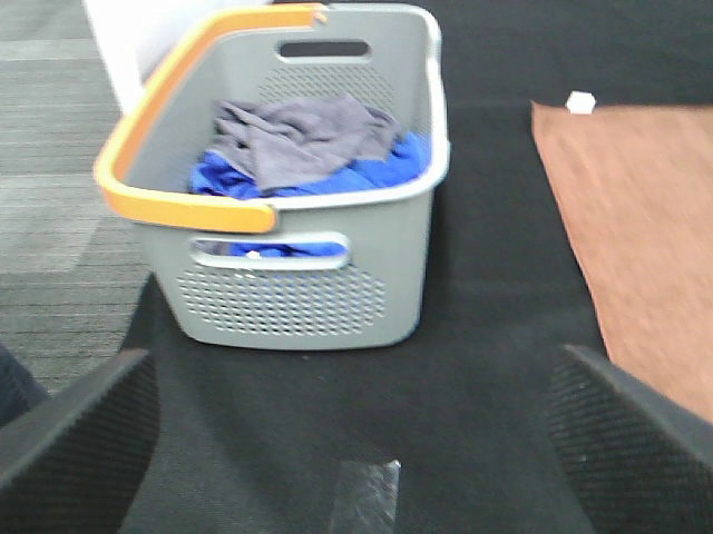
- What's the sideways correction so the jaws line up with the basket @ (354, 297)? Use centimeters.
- right by 0.5 cm
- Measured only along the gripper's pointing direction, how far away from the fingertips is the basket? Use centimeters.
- about 30.3 cm
